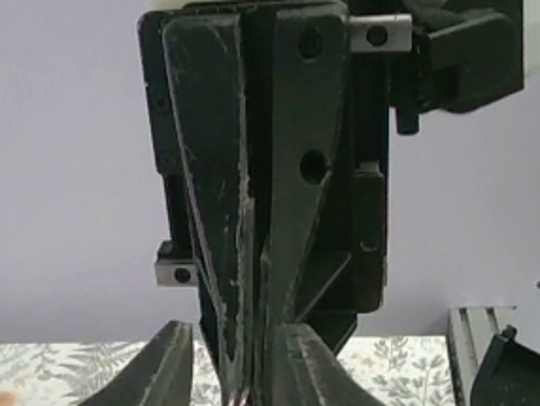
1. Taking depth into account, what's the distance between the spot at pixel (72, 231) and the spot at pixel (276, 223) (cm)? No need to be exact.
Approximately 72 cm
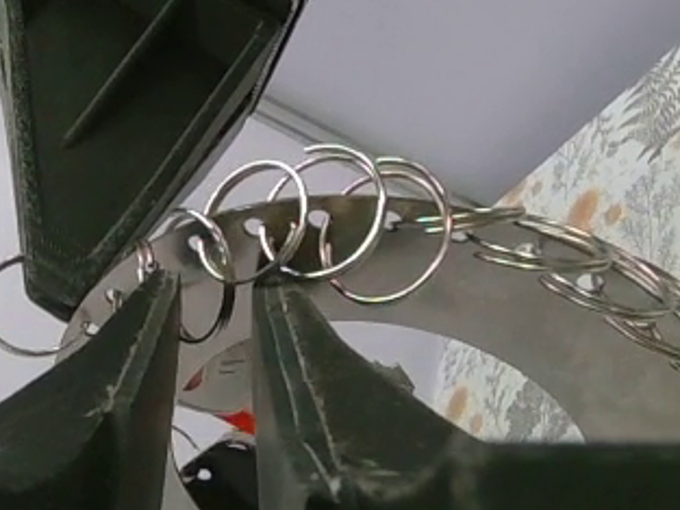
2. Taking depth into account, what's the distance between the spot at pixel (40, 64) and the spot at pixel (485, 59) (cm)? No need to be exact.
Approximately 77 cm
